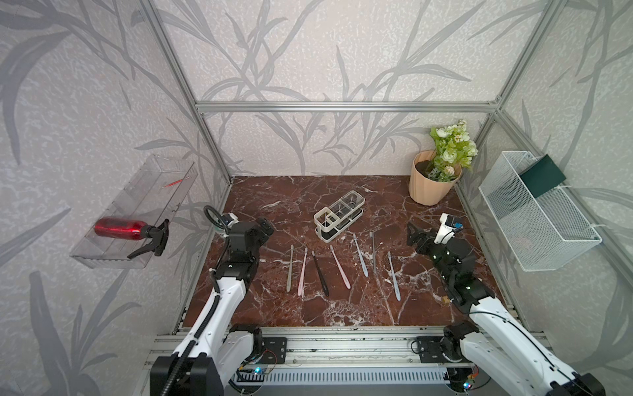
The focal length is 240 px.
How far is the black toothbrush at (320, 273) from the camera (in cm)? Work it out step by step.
True size ≈ 18.1 cm
Endpoints: (312, 250), (328, 296)
Apparent size = √((328 − 312)² + (296 − 250)²) = 49 px
Distance from the camera = focal length × true size ÷ apparent size = 240 × 18.1 ÷ 49 = 88.7 cm
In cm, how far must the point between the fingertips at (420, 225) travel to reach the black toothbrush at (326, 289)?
39.9
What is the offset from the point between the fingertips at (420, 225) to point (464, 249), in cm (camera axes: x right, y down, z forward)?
3.0, 3.5, -21.1
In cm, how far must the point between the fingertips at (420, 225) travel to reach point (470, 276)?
22.2
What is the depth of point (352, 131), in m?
1.081
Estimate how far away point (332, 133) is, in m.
1.082
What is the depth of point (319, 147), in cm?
114.4
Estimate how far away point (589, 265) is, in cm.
64.7
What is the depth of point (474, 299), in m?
0.563
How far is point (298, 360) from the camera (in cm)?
74.0
